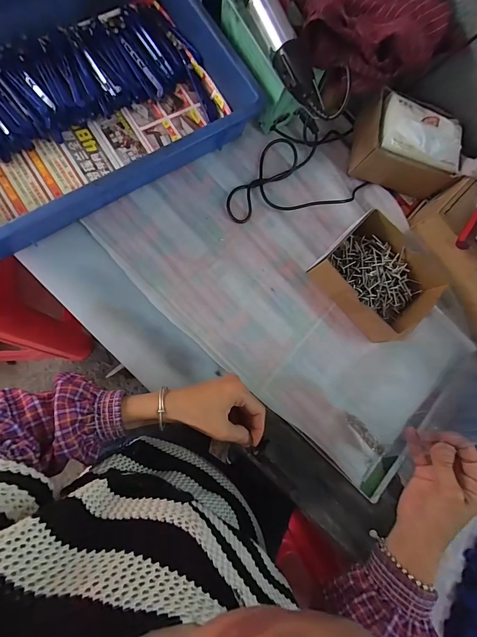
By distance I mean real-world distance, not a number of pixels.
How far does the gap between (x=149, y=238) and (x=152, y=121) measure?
18.0 centimetres

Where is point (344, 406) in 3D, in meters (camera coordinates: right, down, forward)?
(0.155, 0.129, 0.469)

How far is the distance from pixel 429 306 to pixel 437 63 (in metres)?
0.335

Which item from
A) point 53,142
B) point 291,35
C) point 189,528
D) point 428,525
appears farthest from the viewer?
point 53,142

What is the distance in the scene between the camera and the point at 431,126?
45.9 centimetres

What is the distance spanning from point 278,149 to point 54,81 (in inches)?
12.79

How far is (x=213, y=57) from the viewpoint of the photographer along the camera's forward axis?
1.503 ft

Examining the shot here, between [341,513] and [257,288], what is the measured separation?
0.343m

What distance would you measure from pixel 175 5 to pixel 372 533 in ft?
2.466

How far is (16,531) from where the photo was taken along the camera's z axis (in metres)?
0.186

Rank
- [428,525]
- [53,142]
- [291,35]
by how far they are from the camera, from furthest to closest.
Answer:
[53,142]
[291,35]
[428,525]

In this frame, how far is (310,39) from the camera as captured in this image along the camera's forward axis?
0.414 m

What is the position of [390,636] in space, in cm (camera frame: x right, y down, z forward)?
(14.7, 30.9, 31.2)

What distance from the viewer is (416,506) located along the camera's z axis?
1.141 ft

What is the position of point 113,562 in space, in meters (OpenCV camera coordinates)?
(-0.078, 0.153, 0.200)

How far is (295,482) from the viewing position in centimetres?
44.0

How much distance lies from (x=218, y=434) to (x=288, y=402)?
0.477 feet

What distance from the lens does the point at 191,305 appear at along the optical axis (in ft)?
1.495

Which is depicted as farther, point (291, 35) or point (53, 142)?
point (53, 142)

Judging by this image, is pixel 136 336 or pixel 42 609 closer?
pixel 42 609

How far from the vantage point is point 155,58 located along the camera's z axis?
0.474 metres

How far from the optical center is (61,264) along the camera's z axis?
1.378 ft
